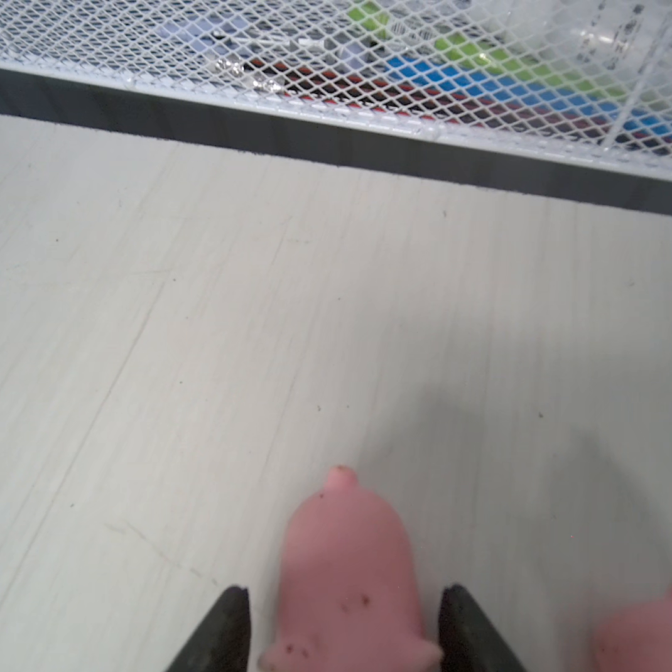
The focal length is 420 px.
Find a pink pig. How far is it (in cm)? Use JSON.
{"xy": [349, 657], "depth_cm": 7.7}
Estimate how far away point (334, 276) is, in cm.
14.6
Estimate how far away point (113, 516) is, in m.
0.12
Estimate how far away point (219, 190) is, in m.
0.17
